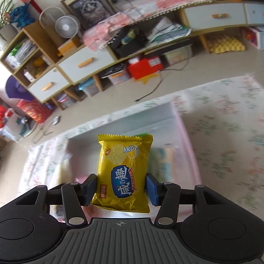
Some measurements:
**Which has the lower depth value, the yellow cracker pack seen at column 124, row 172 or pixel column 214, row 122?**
The yellow cracker pack seen at column 124, row 172.

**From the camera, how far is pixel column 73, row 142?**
Around 33.3 cm.

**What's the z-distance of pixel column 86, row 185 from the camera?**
Around 9.2 cm.

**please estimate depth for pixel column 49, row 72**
Around 92.3 cm.

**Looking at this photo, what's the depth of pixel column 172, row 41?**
Around 76.9 cm.

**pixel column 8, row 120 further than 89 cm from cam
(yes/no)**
Yes.

